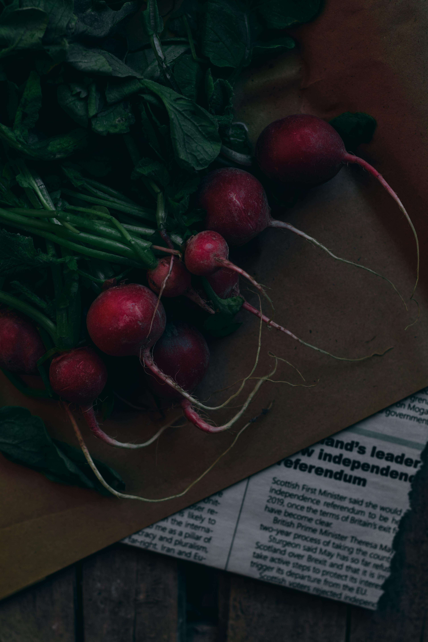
Q1. Tell me the distance from the camera to the green radish leaf located at [188, 128].
A1. Around 17.8 cm.

